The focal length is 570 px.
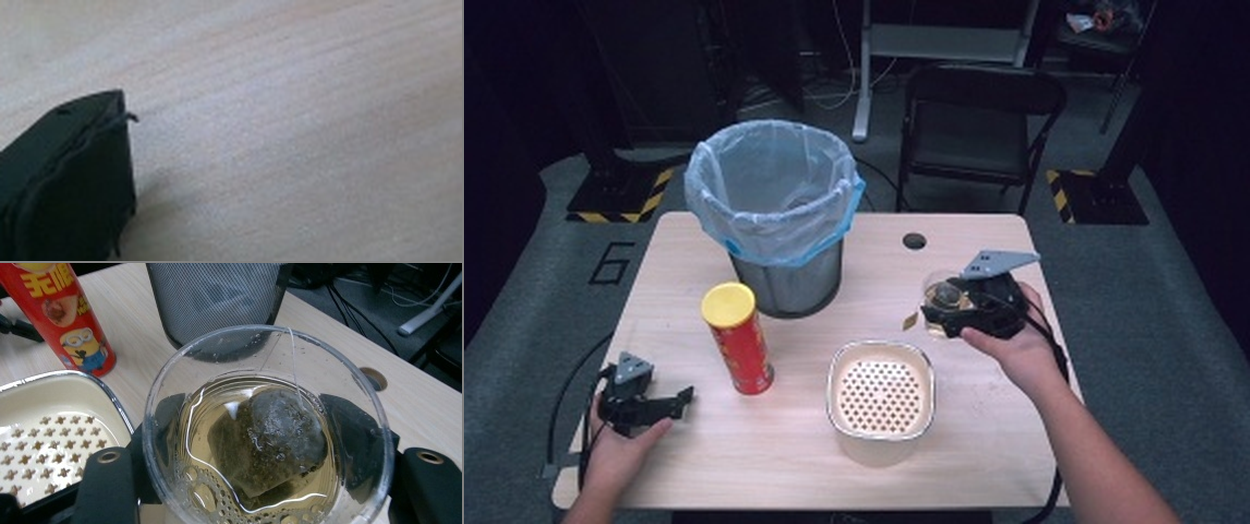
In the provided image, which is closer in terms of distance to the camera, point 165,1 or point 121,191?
point 121,191

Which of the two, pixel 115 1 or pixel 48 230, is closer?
pixel 48 230

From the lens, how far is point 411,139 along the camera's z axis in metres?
0.106

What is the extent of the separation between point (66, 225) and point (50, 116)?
1.8 centimetres

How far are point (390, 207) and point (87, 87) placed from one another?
0.211 feet

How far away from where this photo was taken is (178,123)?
4.45 inches

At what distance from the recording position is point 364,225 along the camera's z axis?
0.328 feet

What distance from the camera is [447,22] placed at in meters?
0.116

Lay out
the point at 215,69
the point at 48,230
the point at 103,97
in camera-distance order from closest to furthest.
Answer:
1. the point at 48,230
2. the point at 103,97
3. the point at 215,69

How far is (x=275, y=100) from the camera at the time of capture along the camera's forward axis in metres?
0.113

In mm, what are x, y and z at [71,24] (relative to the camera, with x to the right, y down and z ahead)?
(-34, -23, 126)

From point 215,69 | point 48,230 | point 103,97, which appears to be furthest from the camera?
point 215,69

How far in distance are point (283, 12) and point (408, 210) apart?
50mm

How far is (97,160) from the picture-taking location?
0.267 feet

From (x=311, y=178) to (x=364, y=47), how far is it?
3.1 centimetres

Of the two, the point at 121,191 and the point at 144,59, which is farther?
the point at 144,59

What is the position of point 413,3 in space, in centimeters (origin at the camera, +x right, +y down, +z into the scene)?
(4.0, -2.8, 11.9)

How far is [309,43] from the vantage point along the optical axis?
118 millimetres

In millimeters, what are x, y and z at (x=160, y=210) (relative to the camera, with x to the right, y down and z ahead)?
(-12, 14, 106)

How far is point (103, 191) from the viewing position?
8.2 cm

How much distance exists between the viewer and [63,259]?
0.238 feet
